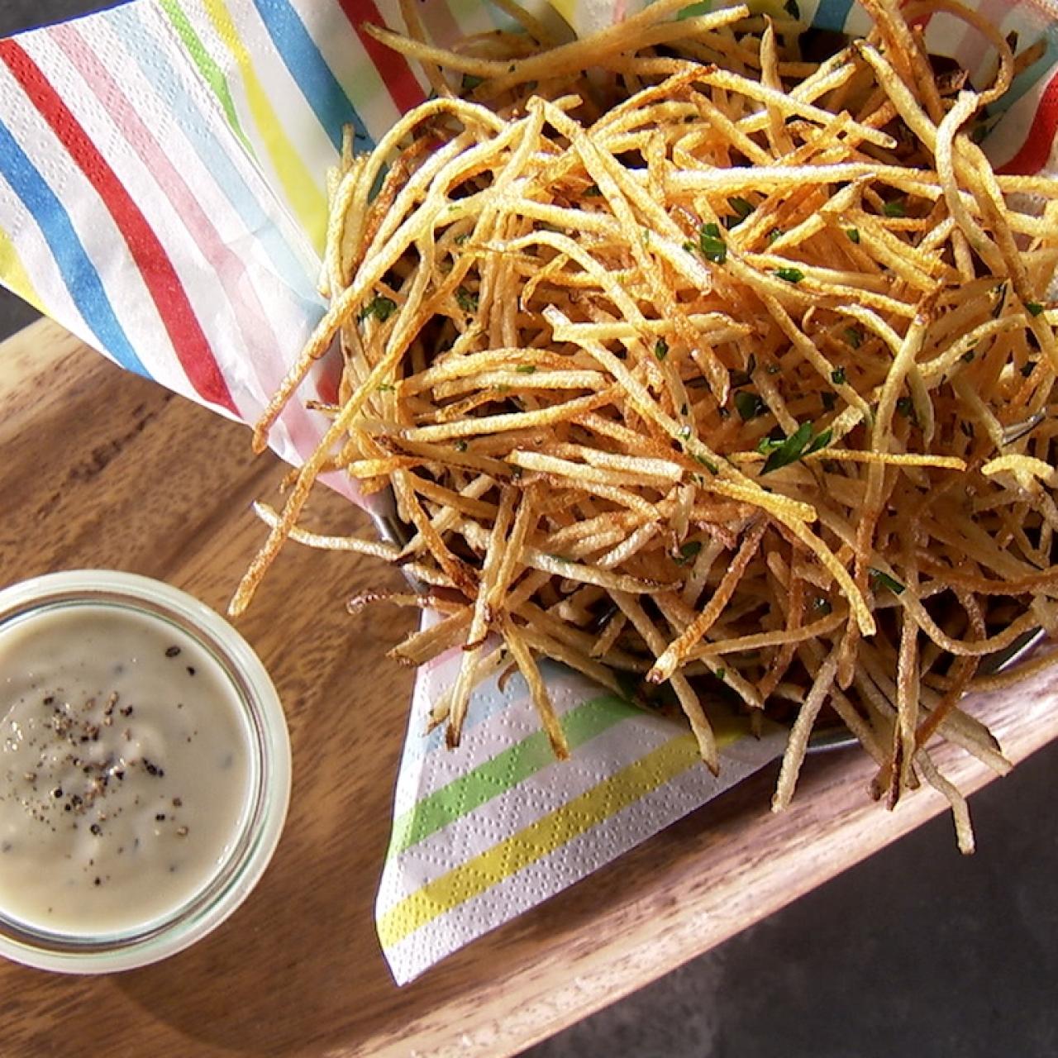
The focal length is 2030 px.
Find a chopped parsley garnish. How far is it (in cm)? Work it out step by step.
Location: (793, 448)
Edges: (764, 461), (830, 431)
Size in the image = √((830 - 764)² + (461 - 431)²) = 72 px
Physical size ≈ 1.2 cm
Depth = focal length · physical size / size in the image = 2030 · 1.2 / 72 = 33.8 cm
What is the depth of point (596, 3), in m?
0.371
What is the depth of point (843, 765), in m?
0.436
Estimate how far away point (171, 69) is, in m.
0.369
